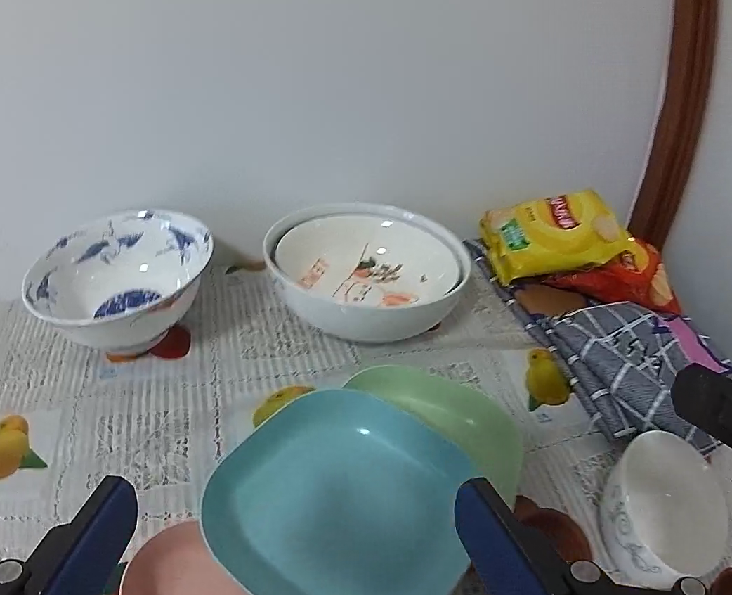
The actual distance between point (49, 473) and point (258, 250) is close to 33 cm.
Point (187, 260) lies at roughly 40 cm from the camera.
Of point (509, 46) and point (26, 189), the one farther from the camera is point (509, 46).
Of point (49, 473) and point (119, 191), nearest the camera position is point (49, 473).
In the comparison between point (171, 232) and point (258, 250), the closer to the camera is point (171, 232).
